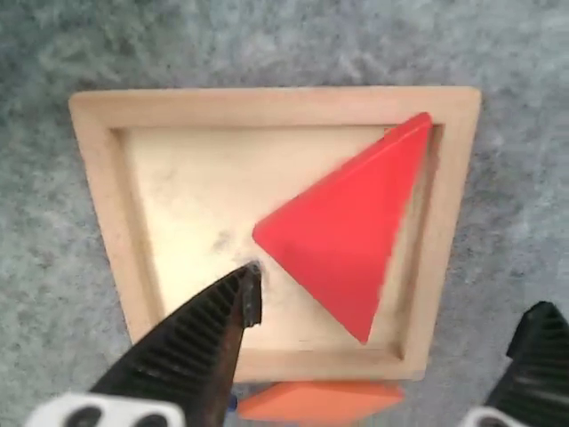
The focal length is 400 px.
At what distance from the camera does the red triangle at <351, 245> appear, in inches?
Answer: 5.8 inches
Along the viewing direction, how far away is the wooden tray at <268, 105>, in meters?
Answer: 0.126 meters
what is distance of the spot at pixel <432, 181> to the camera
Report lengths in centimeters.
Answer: 13.7 centimeters
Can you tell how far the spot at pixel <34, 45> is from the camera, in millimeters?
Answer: 122 millimeters
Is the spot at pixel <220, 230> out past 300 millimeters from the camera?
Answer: No
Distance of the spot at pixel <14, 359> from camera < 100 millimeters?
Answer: No
